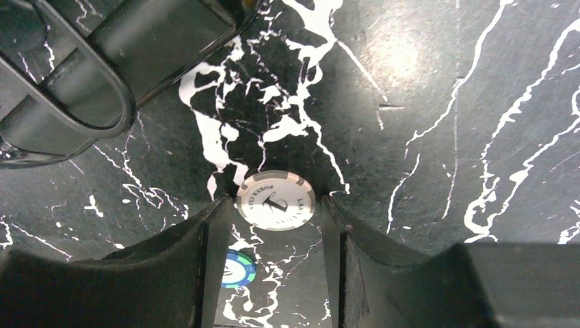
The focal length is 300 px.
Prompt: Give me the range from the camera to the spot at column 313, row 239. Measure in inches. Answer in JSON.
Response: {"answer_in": 6.7}

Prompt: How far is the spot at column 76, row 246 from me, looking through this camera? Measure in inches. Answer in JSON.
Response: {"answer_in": 7.1}

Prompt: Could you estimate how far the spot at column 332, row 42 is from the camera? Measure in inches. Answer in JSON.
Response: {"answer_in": 4.1}

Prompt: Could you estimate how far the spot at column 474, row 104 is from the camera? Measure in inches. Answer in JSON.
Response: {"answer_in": 4.6}

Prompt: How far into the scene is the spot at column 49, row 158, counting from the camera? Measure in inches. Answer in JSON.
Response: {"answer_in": 4.6}

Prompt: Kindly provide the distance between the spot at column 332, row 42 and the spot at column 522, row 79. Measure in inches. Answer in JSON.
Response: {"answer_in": 2.9}

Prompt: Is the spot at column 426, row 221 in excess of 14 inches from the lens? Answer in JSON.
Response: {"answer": false}

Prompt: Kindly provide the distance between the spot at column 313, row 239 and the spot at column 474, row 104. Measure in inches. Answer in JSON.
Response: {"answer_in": 4.1}

